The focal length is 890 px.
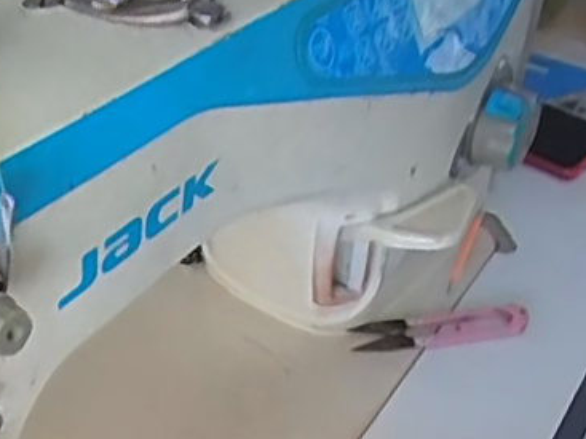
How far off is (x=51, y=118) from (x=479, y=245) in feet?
1.221

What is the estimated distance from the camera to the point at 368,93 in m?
0.358

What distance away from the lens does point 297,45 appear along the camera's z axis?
1.074ft

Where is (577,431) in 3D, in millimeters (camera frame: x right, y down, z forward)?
(147, 110, 452)

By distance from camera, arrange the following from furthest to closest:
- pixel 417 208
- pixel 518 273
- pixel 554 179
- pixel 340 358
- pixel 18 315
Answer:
pixel 554 179 > pixel 518 273 > pixel 340 358 > pixel 417 208 > pixel 18 315

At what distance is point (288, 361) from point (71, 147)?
0.253 meters

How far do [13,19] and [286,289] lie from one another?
0.816 feet

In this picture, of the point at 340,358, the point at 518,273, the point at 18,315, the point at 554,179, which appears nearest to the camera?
the point at 18,315

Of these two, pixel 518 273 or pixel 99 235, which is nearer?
pixel 99 235

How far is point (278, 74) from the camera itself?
1.035 feet

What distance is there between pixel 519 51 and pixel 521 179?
0.173 metres

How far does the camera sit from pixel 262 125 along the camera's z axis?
31.5 centimetres

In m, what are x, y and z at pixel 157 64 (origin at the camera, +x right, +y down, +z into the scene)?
(-0.042, -0.047, 0.280)

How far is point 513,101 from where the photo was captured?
0.459 meters

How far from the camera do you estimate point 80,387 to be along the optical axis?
484 millimetres

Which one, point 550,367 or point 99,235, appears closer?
point 99,235

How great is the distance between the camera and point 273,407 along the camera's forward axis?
456 millimetres

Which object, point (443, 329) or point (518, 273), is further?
point (518, 273)

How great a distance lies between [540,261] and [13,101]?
1.296 feet

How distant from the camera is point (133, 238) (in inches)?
11.21

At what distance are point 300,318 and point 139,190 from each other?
0.770 ft

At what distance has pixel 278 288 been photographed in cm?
50.3

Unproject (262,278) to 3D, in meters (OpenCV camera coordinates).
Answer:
(-0.017, 0.034, 0.505)
